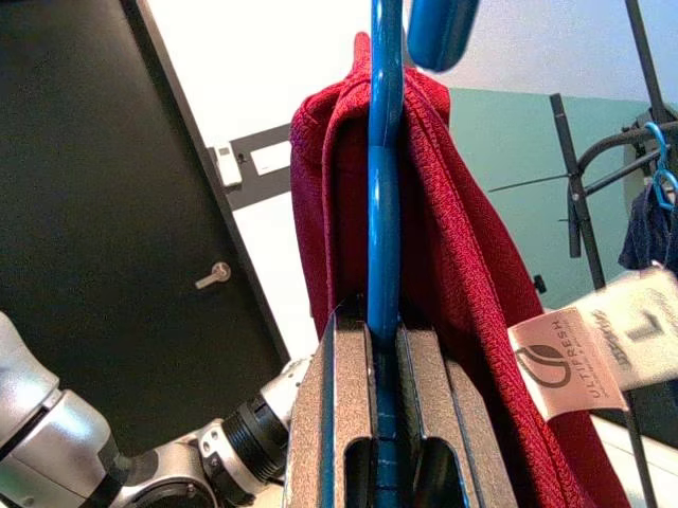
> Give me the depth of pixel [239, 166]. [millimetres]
That's 1248 millimeters.
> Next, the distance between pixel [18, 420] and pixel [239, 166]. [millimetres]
Just about 1063 millimeters.
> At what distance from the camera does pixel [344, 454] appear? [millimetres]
Pixel [344, 454] sits about 63 millimeters away.
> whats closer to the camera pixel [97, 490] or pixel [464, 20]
Pixel [464, 20], I think.
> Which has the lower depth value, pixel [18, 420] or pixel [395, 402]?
Pixel [395, 402] is in front.
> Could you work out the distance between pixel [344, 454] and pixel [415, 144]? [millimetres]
Best guess: 58 millimeters.
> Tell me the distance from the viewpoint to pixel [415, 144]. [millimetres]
Its depth is about 85 millimeters.
